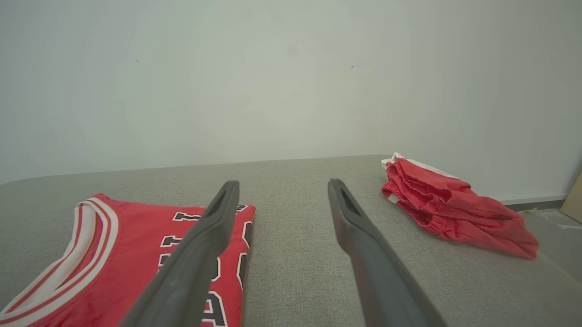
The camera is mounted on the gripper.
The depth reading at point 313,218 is 0.31 m.
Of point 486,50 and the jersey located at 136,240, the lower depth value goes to the jersey located at 136,240.
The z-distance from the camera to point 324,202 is 0.34 m.
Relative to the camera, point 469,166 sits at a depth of 0.75 m.
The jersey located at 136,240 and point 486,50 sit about 0.91 m from each other.
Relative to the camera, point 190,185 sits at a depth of 0.41 m.
